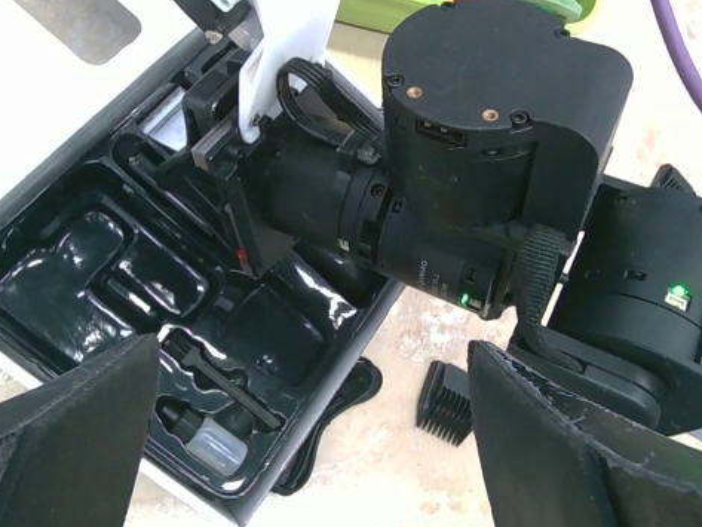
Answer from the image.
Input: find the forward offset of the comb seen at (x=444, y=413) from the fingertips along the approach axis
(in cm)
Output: About 11.8 centimetres
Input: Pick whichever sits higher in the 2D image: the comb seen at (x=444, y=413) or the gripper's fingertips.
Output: The gripper's fingertips
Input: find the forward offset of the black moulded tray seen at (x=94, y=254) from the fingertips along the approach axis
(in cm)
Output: About 15.6 centimetres
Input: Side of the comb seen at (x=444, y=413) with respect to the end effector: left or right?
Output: Right
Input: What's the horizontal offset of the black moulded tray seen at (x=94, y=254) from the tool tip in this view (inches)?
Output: Left: 5.7 inches
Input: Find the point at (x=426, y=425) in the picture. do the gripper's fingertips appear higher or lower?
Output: Higher
